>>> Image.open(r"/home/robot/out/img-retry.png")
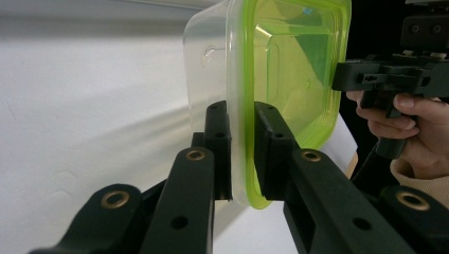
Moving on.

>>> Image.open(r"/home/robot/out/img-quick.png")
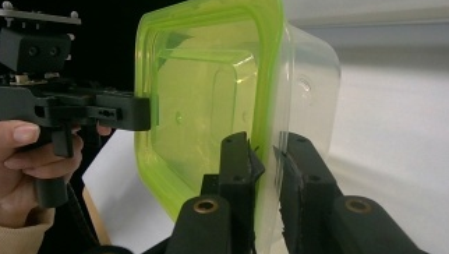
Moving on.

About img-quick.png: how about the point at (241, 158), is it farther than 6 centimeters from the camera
yes
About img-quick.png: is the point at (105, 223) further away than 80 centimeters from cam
no
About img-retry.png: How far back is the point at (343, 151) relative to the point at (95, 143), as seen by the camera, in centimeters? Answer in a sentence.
The distance from the camera to the point at (343, 151) minus the distance to the point at (95, 143) comes out to 27.7 centimeters.
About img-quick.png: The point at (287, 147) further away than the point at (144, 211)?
no
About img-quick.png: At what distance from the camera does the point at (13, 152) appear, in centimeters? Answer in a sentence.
The distance between the lens and the point at (13, 152) is 24.9 centimeters.
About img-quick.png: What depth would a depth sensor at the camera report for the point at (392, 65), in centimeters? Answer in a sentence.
The range from the camera to the point at (392, 65) is 20.9 centimeters.
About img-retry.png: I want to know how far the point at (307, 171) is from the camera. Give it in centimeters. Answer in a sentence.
The point at (307, 171) appears at a camera distance of 6.8 centimeters.
